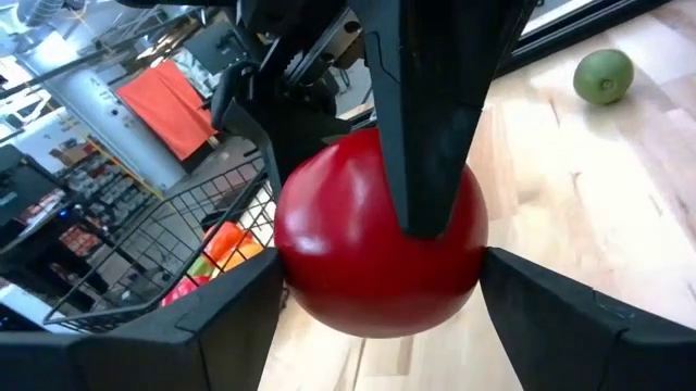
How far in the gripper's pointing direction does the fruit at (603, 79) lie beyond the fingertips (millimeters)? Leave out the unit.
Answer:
247
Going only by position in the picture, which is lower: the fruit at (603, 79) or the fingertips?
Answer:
the fingertips
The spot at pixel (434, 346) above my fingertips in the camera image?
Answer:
no
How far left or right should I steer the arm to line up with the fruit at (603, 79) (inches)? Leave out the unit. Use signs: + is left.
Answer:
-8.8
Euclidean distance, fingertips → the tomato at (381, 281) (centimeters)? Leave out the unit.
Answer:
2.0
